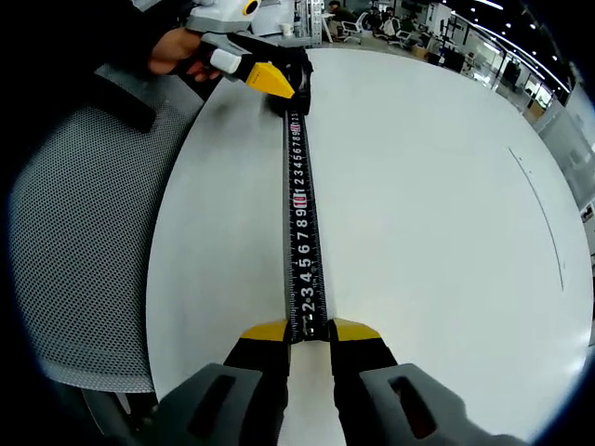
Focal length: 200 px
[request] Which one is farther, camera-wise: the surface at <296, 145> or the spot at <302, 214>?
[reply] The surface at <296, 145>.
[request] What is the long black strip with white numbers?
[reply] A tape measure's tape
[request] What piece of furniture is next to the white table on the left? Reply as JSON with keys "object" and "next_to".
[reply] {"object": "grey mesh chair", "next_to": "white table"}
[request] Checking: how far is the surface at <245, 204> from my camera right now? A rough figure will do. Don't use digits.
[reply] Seven inches.
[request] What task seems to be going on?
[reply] Pulling out a tape measure
